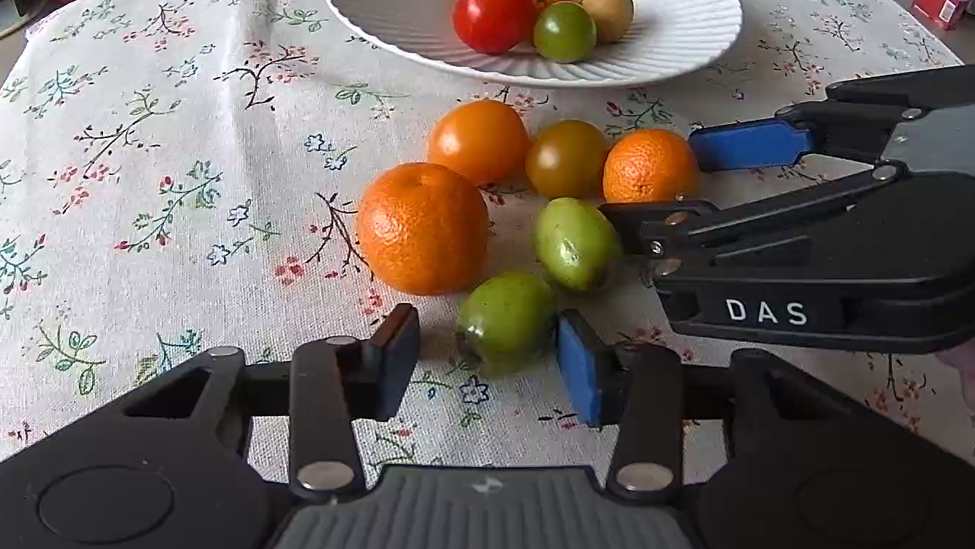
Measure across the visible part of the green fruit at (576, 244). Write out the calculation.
Physical span ≈ 3.1 cm
Opposite edges: (542, 210), (607, 275)
Span in pixels = √((607 − 542)² + (275 − 210)²) = 92 px
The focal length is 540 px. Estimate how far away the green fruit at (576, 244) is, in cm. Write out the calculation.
Depth = focal length × physical span ÷ span in pixels = 540 × 3.1 ÷ 92 = 18.2 cm
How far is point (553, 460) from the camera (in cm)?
14.3
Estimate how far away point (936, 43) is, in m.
0.37
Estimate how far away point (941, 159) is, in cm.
10.3
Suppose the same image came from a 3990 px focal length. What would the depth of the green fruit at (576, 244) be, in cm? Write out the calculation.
Depth = focal length × physical span ÷ span in pixels = 3990 × 3.1 ÷ 92 = 134.4 cm
